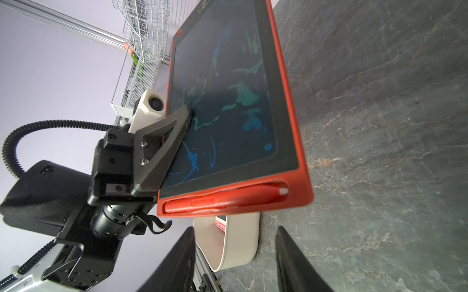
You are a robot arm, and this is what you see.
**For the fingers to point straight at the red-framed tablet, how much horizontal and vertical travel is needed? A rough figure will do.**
0 cm to the right / 3 cm up.

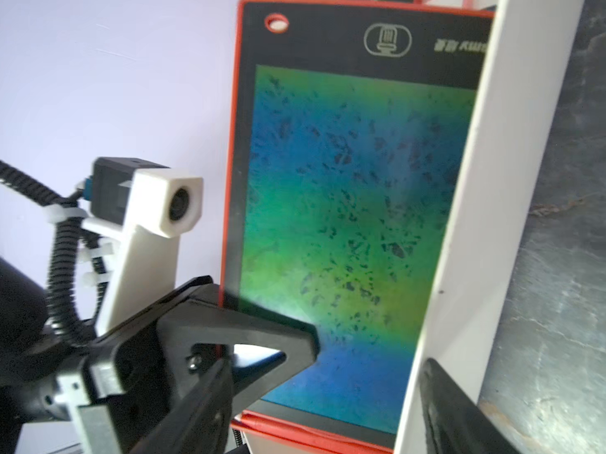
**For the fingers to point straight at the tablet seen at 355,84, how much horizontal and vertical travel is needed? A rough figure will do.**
1 cm to the right / 8 cm up.

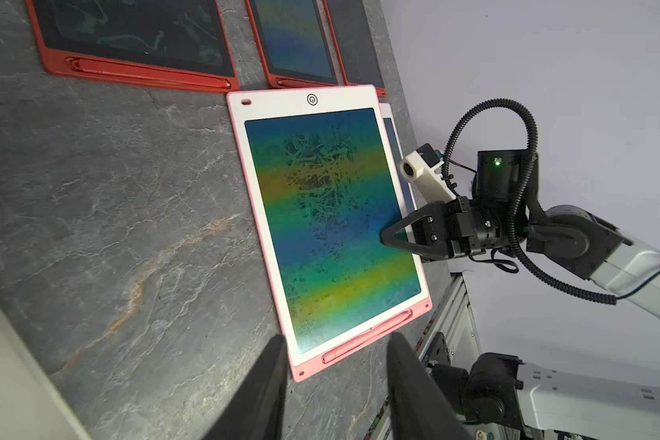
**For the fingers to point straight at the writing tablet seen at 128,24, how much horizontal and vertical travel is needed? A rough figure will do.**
16 cm to the left / 11 cm up.

